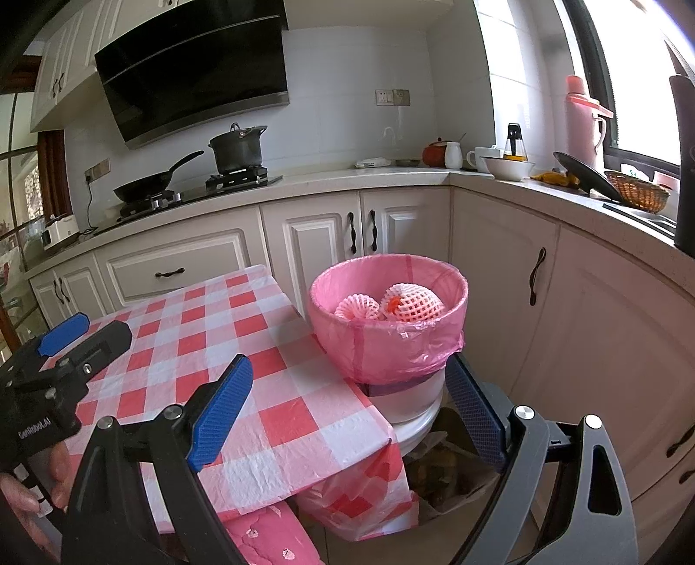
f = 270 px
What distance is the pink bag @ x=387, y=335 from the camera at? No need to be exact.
29 centimeters.
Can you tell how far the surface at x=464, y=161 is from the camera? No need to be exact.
92 centimeters.
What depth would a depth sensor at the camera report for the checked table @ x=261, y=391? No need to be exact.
31 centimeters.
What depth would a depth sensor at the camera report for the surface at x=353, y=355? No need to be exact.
31 centimeters.
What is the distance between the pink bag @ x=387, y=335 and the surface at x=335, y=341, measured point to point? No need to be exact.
7 centimeters.
